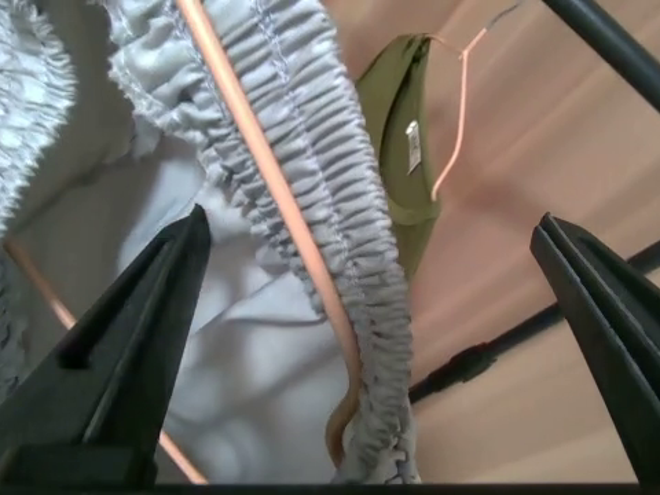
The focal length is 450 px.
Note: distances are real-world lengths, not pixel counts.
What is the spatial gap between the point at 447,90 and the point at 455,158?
4.14 inches

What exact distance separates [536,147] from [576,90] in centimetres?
9.1

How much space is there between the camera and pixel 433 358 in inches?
37.84

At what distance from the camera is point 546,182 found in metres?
0.647

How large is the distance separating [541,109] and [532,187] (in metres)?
0.118

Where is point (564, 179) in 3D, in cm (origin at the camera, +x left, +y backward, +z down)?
(-33.9, -63.1, -9.8)

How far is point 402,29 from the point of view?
634 millimetres

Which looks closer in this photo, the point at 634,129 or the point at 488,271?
the point at 634,129

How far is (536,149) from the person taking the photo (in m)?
0.628

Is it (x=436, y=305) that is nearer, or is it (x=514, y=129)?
(x=514, y=129)

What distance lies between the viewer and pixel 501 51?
583 mm

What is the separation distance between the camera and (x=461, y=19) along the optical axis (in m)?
0.585

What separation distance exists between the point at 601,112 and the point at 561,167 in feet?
0.289

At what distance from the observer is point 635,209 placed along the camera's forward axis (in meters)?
0.610

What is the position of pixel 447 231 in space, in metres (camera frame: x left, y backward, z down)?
(-0.207, -0.776, -0.028)

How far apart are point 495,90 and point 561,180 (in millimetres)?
163

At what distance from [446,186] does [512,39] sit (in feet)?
0.783

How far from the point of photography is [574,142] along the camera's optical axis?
1.968ft

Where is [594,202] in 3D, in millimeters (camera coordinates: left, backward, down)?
(-382, -628, -64)

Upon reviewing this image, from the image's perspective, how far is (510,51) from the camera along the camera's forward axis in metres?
0.576

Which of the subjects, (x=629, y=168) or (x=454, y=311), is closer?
(x=629, y=168)
